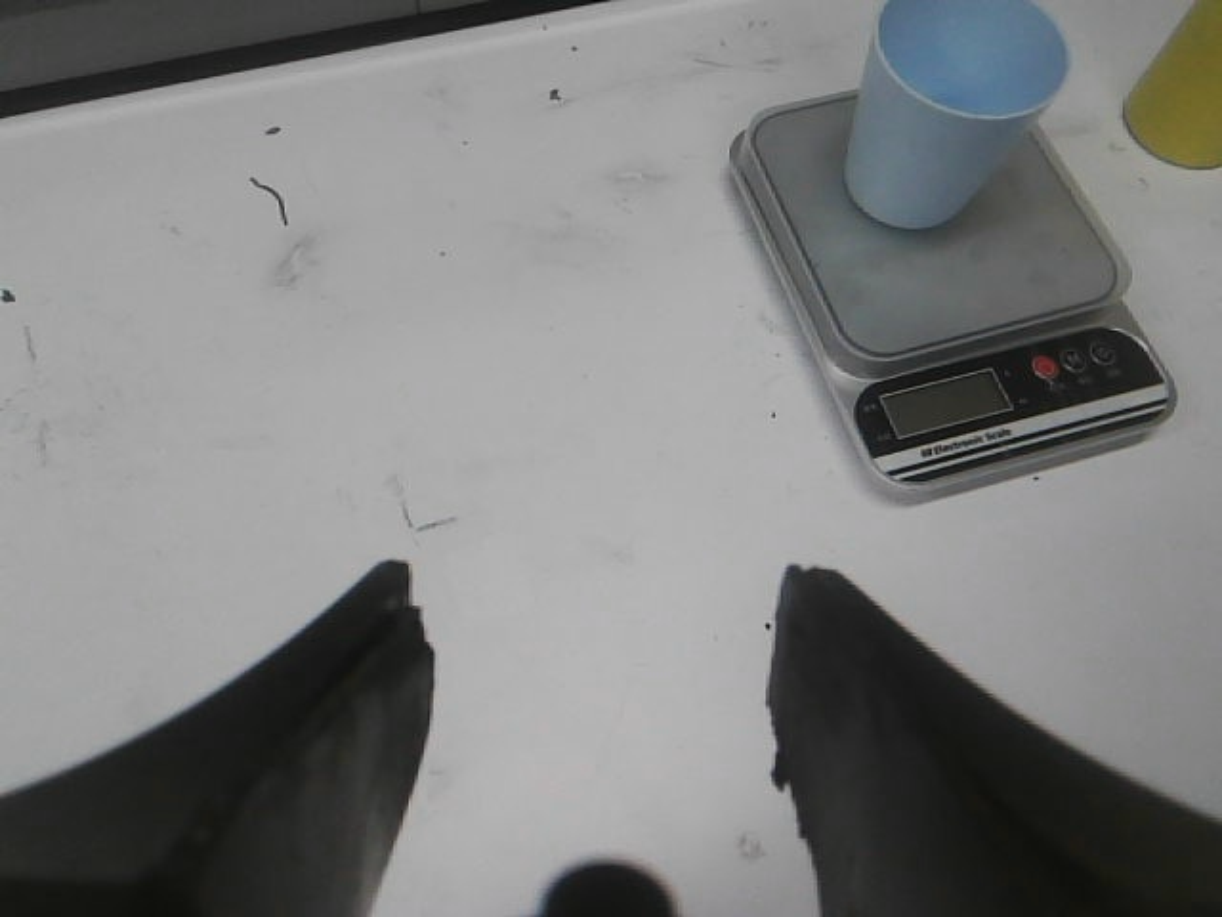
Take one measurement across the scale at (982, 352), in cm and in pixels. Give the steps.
True size ≈ 14.7 cm
Edge pixels: (807, 339), (1091, 211)
Size in pixels = √((1091 - 807)² + (339 - 211)²) = 312 px
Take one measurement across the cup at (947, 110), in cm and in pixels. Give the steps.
True size ≈ 6.7 cm
Edge pixels: (859, 90), (1028, 129)
Size in pixels = √((1028 - 859)² + (129 - 90)²) = 173 px
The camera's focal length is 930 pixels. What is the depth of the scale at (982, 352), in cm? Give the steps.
Depth = focal length · true size / size in pixels = 930 · 14.7 / 312 = 43.8 cm
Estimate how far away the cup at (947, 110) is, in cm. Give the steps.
Depth = focal length · true size / size in pixels = 930 · 6.7 / 173 = 36.0 cm
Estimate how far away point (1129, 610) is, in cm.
38.8
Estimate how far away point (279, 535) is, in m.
0.39
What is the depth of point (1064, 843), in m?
0.07
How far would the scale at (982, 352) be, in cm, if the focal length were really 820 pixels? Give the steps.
Depth = focal length · true size / size in pixels = 820 · 14.7 / 312 = 38.6 cm
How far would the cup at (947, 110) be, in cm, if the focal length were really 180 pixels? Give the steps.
Depth = focal length · true size / size in pixels = 180 · 6.7 / 173 = 7.0 cm
